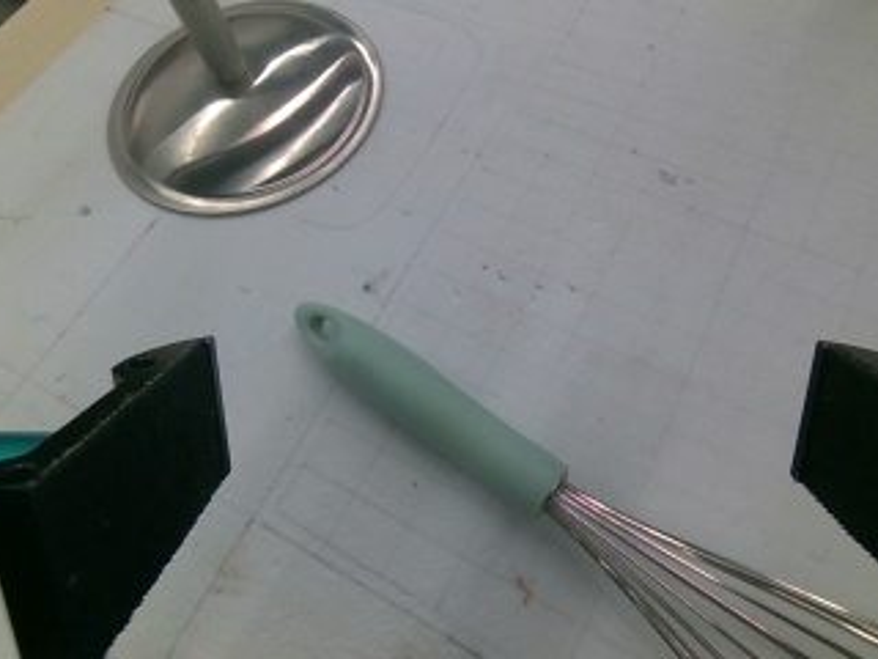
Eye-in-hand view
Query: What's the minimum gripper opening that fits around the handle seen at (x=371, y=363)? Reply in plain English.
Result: Somewhere near 0.023 meters.
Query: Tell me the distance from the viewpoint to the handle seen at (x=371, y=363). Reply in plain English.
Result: The camera is 0.227 meters from the handle seen at (x=371, y=363).
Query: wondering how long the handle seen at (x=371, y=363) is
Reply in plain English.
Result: Around 0.125 meters, longest side.
